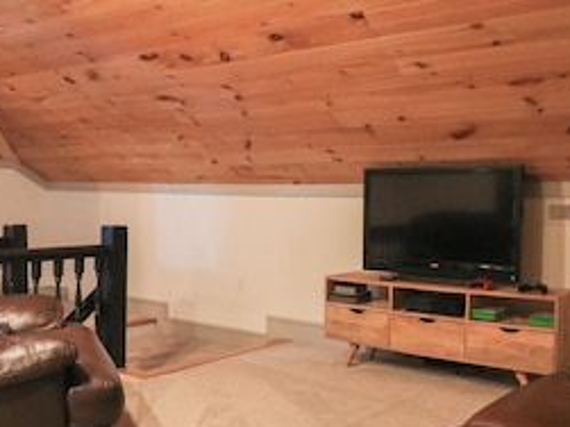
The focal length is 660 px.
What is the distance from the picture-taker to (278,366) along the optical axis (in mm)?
4539

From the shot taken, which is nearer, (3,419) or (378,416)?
(3,419)

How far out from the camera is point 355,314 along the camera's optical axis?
14.8 feet

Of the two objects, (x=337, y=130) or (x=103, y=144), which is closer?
(x=337, y=130)

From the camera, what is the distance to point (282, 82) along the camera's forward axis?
407cm

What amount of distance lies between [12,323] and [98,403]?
0.97 m

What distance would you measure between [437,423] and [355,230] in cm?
188

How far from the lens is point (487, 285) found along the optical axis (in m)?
4.06

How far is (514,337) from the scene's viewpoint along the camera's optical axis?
3.84 m

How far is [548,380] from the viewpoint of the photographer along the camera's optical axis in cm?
229

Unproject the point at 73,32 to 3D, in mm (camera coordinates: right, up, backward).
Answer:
(-1401, 1190, -4351)

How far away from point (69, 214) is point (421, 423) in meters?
4.74

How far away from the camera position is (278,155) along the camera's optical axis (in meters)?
4.94

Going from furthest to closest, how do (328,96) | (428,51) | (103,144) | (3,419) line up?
(103,144) > (328,96) > (428,51) > (3,419)

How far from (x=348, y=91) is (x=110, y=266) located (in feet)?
6.05

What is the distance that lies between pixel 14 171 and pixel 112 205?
1041 millimetres

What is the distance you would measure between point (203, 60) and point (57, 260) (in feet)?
5.02

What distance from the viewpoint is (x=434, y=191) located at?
14.1 feet

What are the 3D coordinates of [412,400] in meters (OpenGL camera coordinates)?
(0.74, -1.09, -3.79)

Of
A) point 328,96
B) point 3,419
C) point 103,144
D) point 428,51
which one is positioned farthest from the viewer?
point 103,144

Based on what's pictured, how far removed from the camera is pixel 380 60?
11.9ft

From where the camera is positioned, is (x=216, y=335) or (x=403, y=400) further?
(x=216, y=335)

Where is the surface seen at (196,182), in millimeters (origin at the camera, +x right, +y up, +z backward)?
(-809, 272, -5950)
